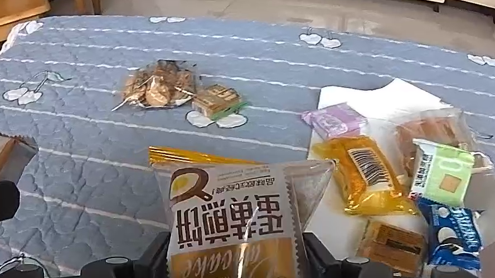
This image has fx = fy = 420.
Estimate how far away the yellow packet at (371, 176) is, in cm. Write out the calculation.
Real span ~ 4.9 cm
Endpoints: (341, 193), (391, 166)
Apparent span = sqrt((391 - 341)**2 + (193 - 166)**2) = 57 px
Distance = focal length * real span / apparent span = 420 * 4.9 / 57 = 36.1 cm
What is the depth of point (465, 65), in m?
0.62
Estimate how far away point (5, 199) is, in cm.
15.8
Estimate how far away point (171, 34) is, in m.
0.69
